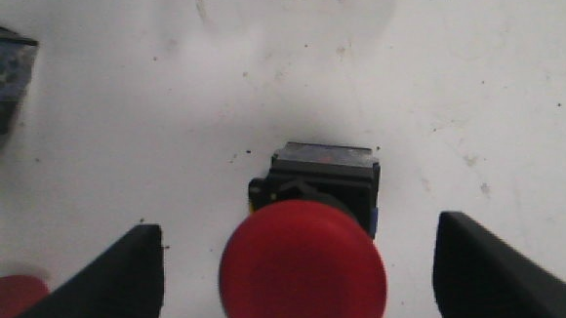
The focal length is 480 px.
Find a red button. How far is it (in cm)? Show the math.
Location: (303, 277)
Edges: (220, 280), (385, 280)
Size in the image = 385 - 220 = 165 px
Actual size: about 3.8 cm
Distance from the camera = focal length * actual size / size in the image = 480 * 3.8 / 165 = 11.1 cm
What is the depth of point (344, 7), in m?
0.170
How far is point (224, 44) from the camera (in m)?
0.177
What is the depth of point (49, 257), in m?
0.197
